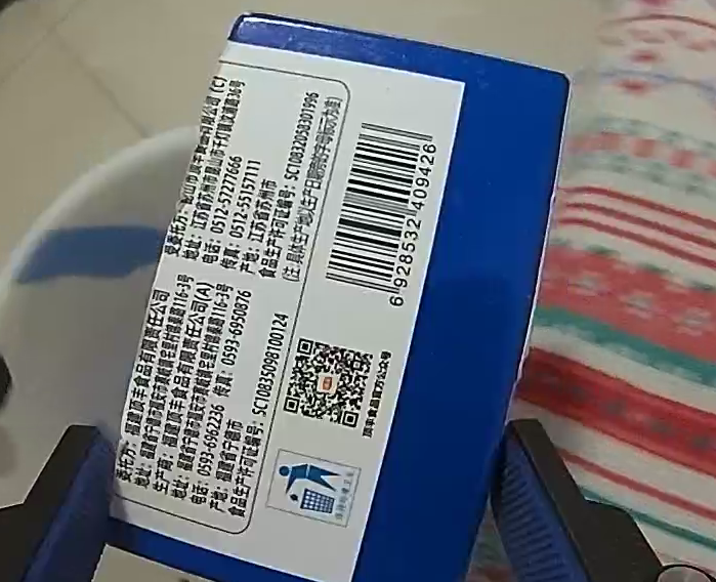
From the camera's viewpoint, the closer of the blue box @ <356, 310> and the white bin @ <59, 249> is the blue box.
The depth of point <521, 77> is 10.6 centimeters.
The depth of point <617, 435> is 14.6 centimeters.
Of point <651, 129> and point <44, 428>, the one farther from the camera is point <44, 428>.
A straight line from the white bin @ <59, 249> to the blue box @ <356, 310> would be 21.1 centimeters long.
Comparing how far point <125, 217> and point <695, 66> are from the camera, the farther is point <125, 217>.
